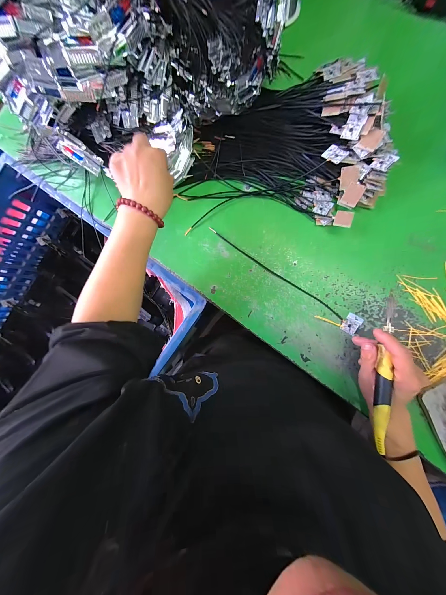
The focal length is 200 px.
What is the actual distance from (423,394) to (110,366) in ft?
1.45

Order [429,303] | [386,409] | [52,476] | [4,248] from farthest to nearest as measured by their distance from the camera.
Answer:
[4,248], [429,303], [386,409], [52,476]

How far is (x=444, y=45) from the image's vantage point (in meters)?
0.35

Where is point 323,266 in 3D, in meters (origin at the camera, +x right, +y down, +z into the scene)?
(0.173, -0.053, 0.346)

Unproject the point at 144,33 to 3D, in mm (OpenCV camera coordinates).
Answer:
(-103, -344, 261)

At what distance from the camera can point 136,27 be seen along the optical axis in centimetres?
25.4

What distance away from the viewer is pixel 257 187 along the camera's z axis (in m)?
0.37

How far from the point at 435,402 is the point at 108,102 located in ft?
2.23

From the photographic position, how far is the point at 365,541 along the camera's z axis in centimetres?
14.7

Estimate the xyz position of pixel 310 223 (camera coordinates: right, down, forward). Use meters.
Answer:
(0.152, -0.129, 0.351)

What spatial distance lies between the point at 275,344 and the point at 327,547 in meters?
0.23

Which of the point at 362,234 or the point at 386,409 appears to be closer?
the point at 386,409

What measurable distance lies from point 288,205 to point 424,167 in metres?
0.23

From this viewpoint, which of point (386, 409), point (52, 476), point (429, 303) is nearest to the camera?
point (52, 476)

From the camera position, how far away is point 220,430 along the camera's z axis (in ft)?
0.59

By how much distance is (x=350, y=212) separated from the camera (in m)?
0.33

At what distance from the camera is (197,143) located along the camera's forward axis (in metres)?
0.38

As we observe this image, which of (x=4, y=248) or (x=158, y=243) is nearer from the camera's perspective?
(x=158, y=243)

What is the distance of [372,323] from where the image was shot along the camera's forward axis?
1.085 feet

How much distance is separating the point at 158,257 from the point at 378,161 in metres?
0.39

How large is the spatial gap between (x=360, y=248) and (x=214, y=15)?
39.4 cm

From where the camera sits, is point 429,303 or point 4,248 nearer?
point 429,303

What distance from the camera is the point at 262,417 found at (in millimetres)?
199
